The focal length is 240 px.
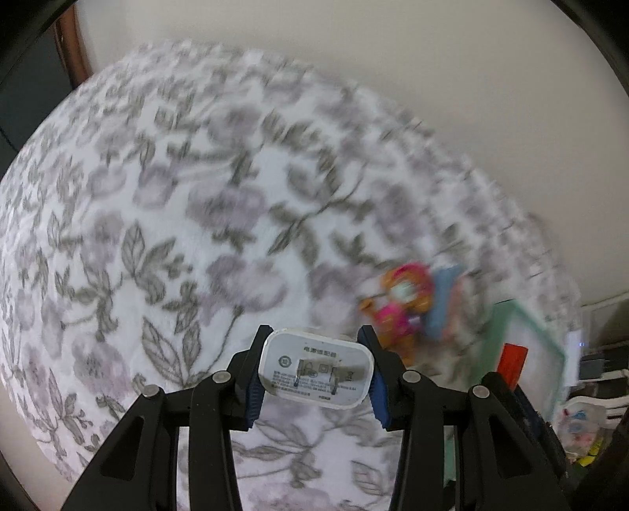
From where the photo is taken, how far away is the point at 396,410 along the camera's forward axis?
0.064m

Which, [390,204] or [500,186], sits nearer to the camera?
[390,204]

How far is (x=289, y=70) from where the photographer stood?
27.8 cm

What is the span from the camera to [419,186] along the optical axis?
0.249m

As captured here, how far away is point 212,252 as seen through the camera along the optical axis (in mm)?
187

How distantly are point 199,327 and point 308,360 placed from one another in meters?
0.123

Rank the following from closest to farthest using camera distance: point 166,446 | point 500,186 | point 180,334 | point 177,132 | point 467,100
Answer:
point 166,446
point 180,334
point 177,132
point 467,100
point 500,186

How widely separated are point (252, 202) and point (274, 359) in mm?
159

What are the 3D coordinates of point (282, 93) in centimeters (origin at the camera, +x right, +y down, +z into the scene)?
(-4.1, -23.5, 25.7)

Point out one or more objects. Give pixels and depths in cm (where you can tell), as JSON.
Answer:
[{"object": "floral blanket", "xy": [177, 236], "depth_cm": 18.4}, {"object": "white power adapter", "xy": [315, 372], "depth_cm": 8.2}, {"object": "teal-rimmed tray", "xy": [523, 326]}]

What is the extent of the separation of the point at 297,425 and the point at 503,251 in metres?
0.323

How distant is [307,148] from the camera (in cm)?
23.4

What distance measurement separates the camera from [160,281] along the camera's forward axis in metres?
0.171

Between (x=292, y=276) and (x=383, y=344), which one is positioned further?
(x=292, y=276)

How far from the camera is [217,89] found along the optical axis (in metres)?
0.243

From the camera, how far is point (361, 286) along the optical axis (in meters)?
0.203

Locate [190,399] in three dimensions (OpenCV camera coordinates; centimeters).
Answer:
(-4.2, 4.5, 6.6)

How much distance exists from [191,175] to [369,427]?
0.285 metres
